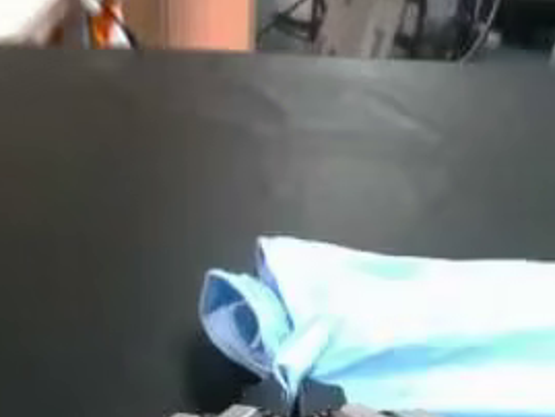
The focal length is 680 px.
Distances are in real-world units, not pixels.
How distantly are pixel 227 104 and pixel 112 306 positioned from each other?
23.0 centimetres

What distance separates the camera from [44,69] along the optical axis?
1.672ft

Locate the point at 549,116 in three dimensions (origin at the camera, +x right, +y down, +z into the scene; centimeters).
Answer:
(19.3, -6.5, 48.6)

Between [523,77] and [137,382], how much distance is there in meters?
0.437

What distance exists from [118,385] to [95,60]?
1.168ft

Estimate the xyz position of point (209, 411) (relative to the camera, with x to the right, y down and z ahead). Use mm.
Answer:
(-25, 74, 243)

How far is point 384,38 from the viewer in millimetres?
2485

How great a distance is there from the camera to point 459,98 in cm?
50.5

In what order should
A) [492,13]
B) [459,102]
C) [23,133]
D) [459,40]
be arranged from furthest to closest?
1. [492,13]
2. [459,40]
3. [459,102]
4. [23,133]

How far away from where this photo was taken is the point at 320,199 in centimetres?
36.1

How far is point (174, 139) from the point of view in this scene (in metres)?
0.415

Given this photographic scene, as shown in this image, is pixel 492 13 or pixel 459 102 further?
pixel 492 13

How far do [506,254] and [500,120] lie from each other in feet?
0.576

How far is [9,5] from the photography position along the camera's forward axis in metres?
0.681

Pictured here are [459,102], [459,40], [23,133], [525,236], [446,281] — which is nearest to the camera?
[446,281]

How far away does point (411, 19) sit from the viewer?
7.968 feet

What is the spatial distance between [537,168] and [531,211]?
0.057m

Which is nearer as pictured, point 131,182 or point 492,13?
point 131,182

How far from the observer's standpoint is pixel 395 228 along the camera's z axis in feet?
1.116

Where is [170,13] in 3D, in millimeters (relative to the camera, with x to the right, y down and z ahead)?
(-293, -528, 1852)

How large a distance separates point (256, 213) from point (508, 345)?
144 millimetres

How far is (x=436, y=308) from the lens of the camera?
10.13 inches

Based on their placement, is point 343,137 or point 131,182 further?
point 343,137
